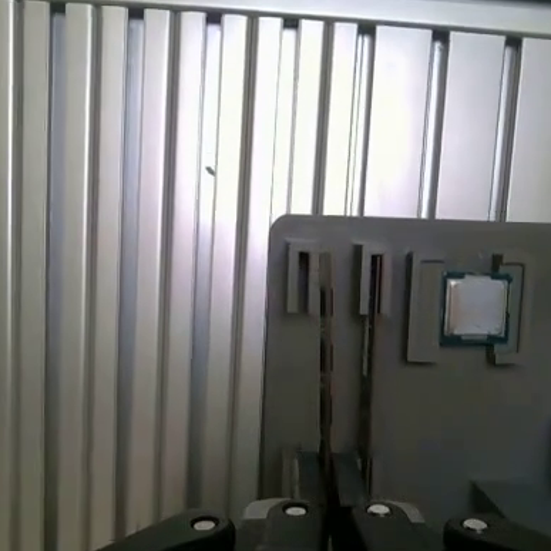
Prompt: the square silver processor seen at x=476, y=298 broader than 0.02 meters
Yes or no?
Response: Yes.

